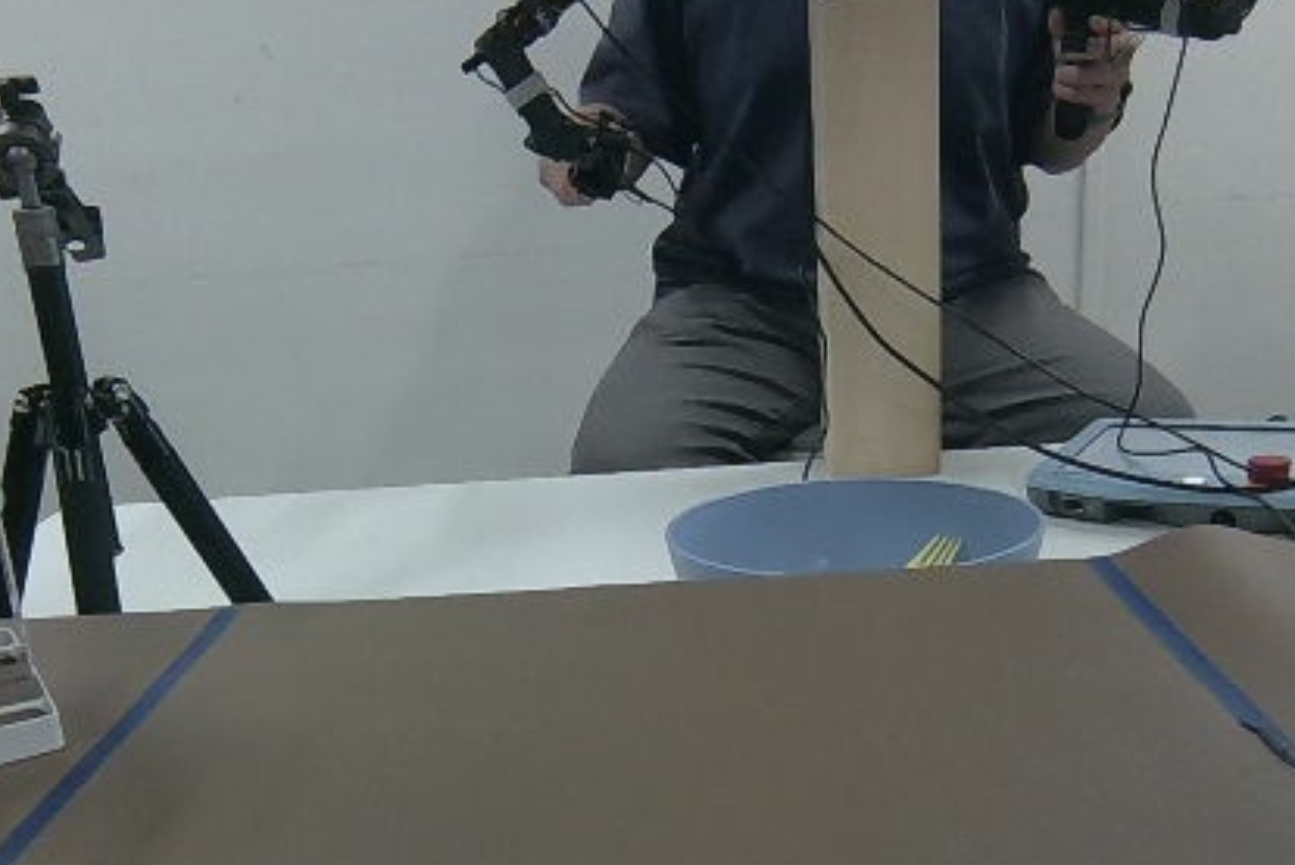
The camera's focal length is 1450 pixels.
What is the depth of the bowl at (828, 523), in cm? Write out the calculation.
Actual size ≈ 19.8 cm
Edges: (666, 535), (1036, 514)
Size in the image = √((1036 − 666)² + (535 − 514)²) = 371 px
Distance = focal length × actual size ÷ size in the image = 1450 × 19.8 ÷ 371 = 77.4 cm
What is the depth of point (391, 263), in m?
2.443
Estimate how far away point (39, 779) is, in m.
0.512
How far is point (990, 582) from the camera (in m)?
0.639
